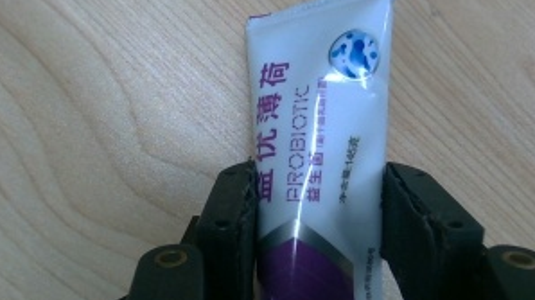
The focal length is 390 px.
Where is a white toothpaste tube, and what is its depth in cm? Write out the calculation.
Position in the image: (316, 44)
Edges: (259, 180), (381, 180)
Span in pixels = 381 - 259 = 122 px
True span ~ 2.7 cm
Depth = focal length * true span / span in pixels = 390 * 2.7 / 122 = 8.6 cm
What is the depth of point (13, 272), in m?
0.11
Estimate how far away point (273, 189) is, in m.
0.08
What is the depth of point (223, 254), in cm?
6.9
